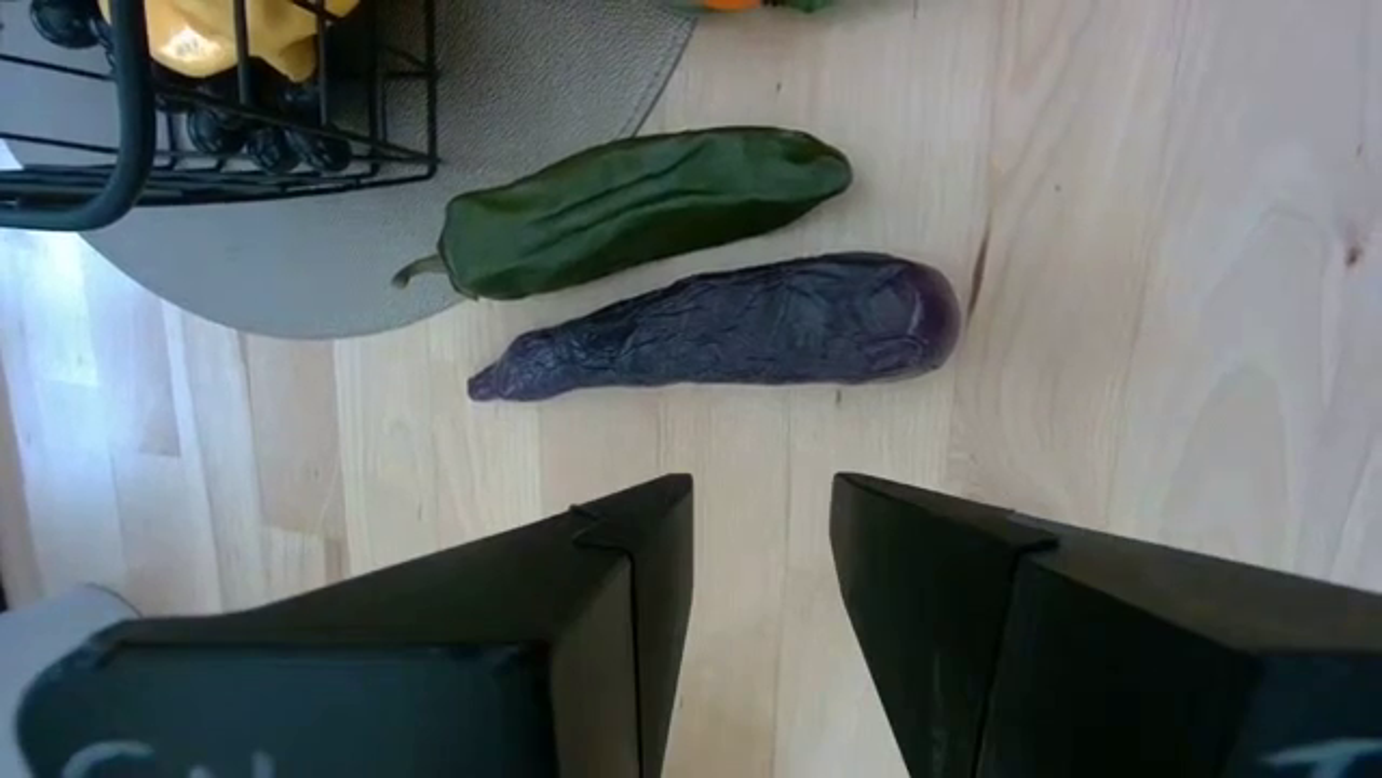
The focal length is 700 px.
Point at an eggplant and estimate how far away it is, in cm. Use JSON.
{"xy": [724, 325], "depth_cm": 18.4}
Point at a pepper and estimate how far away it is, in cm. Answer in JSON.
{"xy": [646, 206], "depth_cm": 18.9}
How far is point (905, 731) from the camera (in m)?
0.08
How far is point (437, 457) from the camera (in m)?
0.26
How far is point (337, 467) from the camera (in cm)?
27.5
